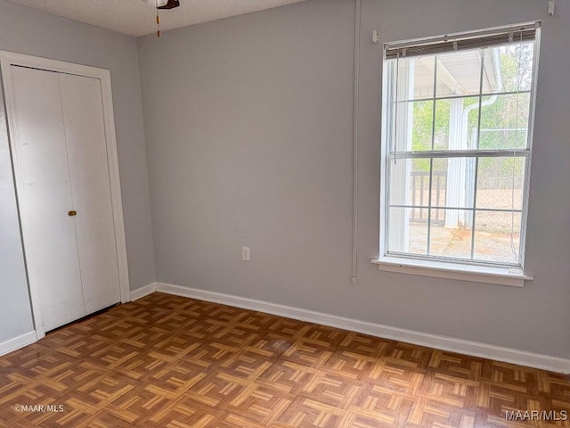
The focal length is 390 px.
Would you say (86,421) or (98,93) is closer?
(86,421)

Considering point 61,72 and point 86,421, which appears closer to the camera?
point 86,421

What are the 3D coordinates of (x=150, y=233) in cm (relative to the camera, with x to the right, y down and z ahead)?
(-132, 19, 383)

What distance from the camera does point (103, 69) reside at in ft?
10.8

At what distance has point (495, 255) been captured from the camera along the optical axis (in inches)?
100

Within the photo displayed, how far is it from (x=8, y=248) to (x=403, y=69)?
2.99 meters

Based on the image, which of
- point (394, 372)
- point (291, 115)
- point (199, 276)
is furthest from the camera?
point (199, 276)

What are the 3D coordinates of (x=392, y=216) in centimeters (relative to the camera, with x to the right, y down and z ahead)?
(78, 2, 283)

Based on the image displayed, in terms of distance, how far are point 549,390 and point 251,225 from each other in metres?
2.27

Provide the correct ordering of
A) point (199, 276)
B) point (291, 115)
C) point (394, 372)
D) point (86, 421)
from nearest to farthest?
point (86, 421) < point (394, 372) < point (291, 115) < point (199, 276)

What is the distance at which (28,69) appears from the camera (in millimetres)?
2768

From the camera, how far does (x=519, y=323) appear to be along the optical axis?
7.97 feet

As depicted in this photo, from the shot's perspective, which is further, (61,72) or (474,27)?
(61,72)

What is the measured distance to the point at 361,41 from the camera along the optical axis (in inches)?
104

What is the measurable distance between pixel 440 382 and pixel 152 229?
2.83 meters

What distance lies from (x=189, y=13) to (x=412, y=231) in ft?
7.70

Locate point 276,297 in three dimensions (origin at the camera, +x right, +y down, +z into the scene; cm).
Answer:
(-7, 70, 327)

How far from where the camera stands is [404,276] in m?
2.73

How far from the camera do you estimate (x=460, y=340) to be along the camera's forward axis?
8.53 feet

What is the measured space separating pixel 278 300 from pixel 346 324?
0.61m

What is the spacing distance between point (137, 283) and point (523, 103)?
3433mm

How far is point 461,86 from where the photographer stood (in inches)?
98.4

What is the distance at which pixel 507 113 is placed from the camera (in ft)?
7.82
